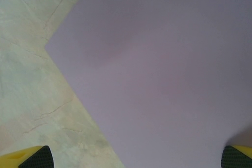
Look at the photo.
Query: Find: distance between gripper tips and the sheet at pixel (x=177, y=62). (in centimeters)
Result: 4.8 cm
